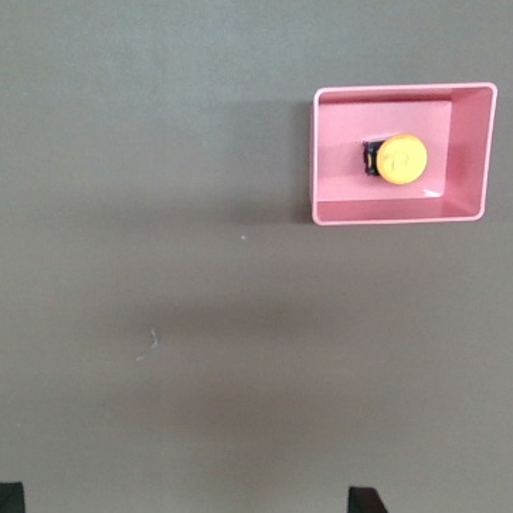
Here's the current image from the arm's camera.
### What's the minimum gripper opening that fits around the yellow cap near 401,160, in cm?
It measures about 3.9 centimetres.

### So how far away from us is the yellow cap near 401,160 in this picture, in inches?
About 17.0 inches.

